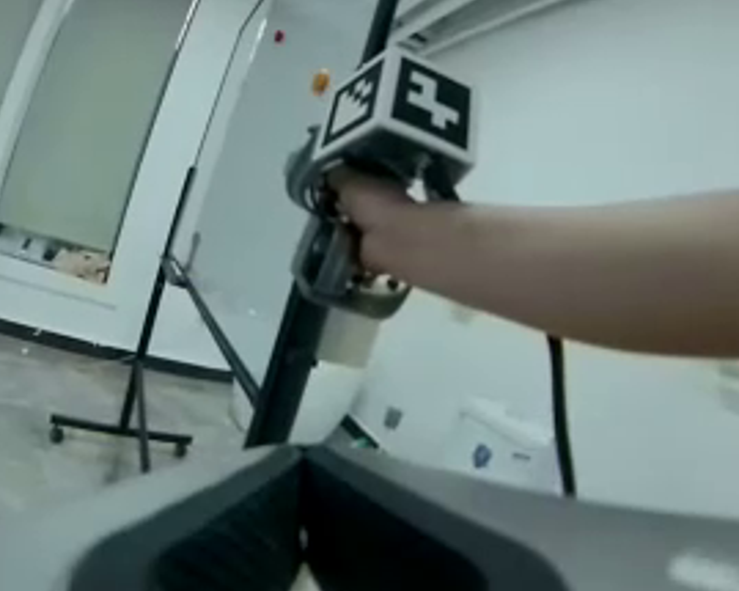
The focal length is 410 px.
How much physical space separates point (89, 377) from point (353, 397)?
1.291 metres

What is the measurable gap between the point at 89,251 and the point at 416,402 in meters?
1.854

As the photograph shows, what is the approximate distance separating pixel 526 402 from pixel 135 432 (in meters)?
1.430

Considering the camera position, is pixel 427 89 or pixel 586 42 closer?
pixel 427 89

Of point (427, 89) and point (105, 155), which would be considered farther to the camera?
point (105, 155)

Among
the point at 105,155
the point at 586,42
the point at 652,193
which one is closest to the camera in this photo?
the point at 652,193

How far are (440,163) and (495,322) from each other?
1.541 metres

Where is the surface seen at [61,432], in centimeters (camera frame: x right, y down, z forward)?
(-104.9, 52.1, 119.3)

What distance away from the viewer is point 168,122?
1.954 meters

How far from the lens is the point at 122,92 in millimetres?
1814

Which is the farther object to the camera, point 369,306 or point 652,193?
point 652,193

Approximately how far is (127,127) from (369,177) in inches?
87.37

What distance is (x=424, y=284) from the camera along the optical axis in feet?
0.807

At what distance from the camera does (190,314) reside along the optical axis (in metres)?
2.171

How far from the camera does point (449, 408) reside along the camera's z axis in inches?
69.76

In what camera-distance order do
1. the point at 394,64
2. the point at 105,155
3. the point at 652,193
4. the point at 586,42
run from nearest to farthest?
the point at 394,64
the point at 652,193
the point at 586,42
the point at 105,155

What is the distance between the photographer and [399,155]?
236mm

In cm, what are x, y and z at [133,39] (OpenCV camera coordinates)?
(-126.0, -140.7, 177.5)

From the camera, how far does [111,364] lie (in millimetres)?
1974

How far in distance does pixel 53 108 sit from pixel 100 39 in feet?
1.541

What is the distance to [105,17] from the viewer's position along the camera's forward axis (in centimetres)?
166.6

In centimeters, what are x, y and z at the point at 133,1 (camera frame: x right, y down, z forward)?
(-126.6, -164.3, 172.0)

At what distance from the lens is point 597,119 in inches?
58.40
